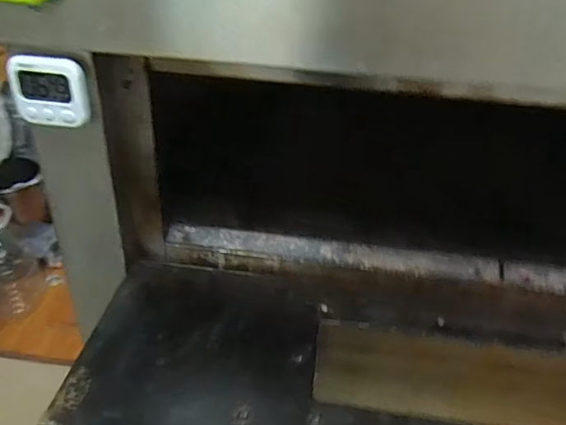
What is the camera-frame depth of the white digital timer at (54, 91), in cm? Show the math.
Edge pixels: (9, 91), (88, 91)
Physical size parallel to the image plane ≈ 7.7 cm
Apparent size = 88 - 9 = 79 px
Focal length ≈ 510 px
Distance from the camera = focal length · physical size / apparent size = 510 · 7.7 / 79 = 49.7 cm
